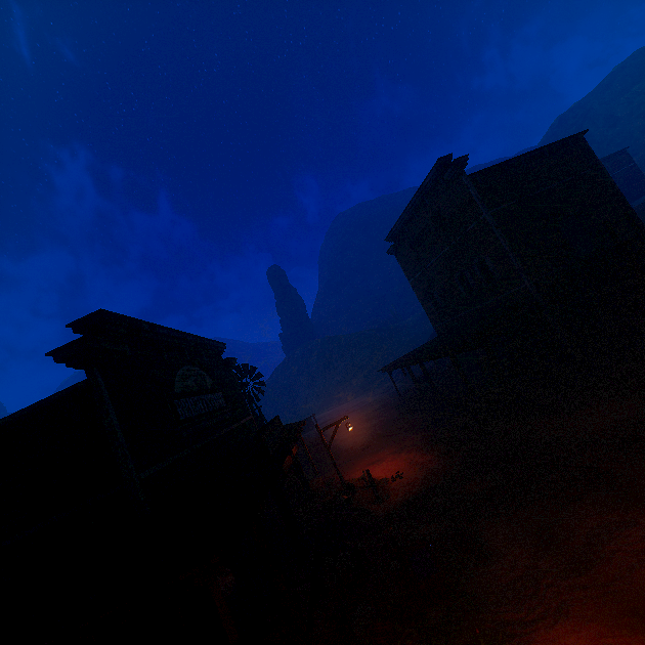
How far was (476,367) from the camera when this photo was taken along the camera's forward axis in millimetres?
24115

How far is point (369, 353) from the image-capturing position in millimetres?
59945

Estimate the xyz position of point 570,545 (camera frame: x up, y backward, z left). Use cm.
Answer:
(-460, -674, -511)

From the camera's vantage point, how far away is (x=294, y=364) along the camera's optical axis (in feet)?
262

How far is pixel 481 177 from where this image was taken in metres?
16.8

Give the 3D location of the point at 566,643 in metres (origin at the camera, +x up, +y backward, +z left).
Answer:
(-4.94, -5.03, -3.75)

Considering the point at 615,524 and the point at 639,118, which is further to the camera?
the point at 639,118

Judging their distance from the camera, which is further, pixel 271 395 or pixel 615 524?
pixel 271 395

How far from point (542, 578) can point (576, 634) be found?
1.21 m

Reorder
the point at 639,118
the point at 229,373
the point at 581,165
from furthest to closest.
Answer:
the point at 639,118 → the point at 581,165 → the point at 229,373

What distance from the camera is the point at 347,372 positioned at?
6027 cm

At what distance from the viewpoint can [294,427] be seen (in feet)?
48.0

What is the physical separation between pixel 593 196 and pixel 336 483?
20361 millimetres

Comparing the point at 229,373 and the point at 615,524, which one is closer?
the point at 615,524

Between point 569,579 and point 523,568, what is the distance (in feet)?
2.88

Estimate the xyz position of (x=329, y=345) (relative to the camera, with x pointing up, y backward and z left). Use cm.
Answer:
(-512, -7018, -146)

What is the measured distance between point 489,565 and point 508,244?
13.9m

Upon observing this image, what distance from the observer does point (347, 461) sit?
20075 millimetres

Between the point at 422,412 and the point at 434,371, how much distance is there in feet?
20.1

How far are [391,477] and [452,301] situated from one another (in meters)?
12.5

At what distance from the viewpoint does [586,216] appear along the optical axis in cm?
1711

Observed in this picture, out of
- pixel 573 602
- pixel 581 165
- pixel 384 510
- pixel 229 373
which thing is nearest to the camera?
pixel 573 602

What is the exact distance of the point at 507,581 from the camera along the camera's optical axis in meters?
6.62
